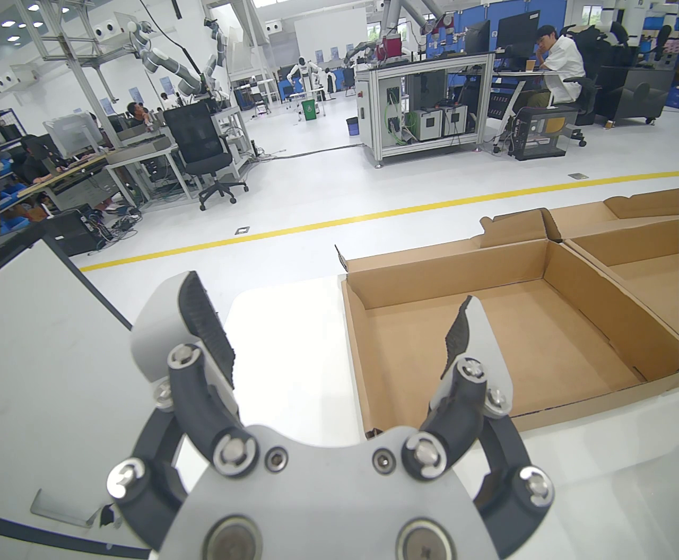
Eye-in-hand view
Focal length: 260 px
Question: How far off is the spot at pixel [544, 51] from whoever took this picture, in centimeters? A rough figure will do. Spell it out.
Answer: Two hundred thirty-five centimetres.

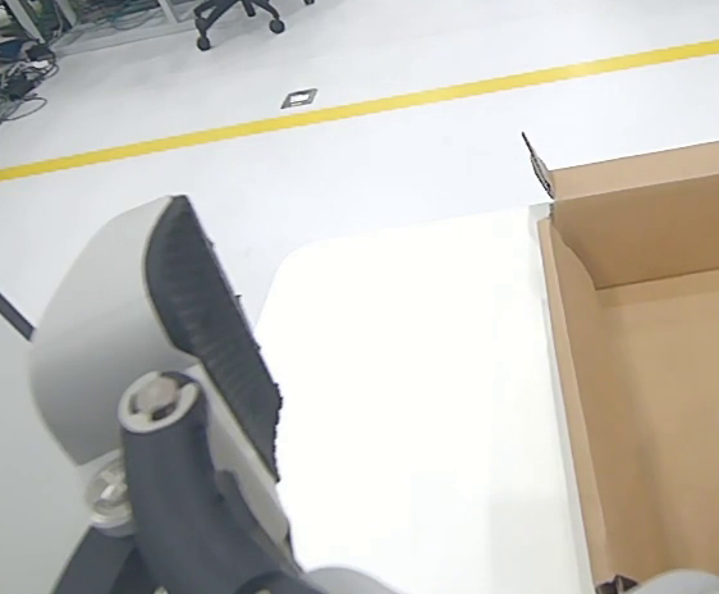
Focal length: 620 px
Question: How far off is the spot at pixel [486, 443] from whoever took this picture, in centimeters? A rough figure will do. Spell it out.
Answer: Thirty-five centimetres.

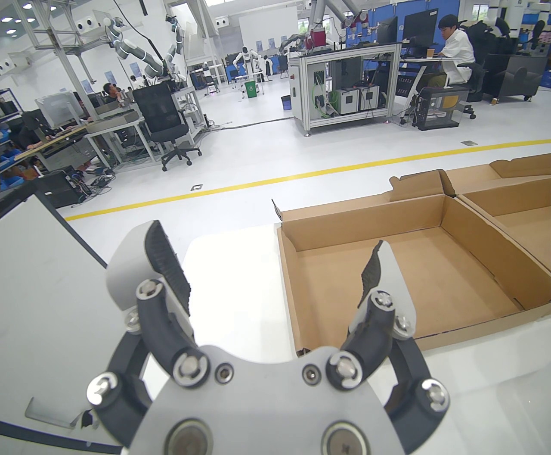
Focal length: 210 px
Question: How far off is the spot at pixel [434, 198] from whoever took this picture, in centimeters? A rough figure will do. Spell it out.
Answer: Thirty-seven centimetres.

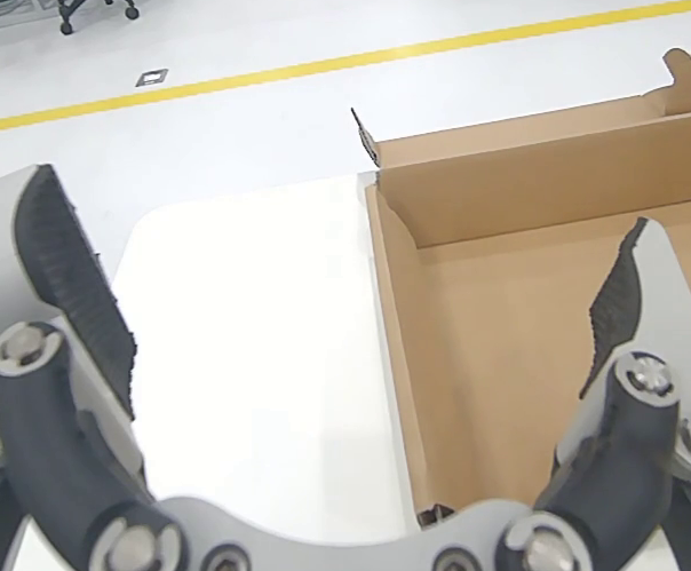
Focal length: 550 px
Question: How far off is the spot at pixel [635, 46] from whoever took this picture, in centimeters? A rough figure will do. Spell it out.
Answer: One hundred seventy-eight centimetres.

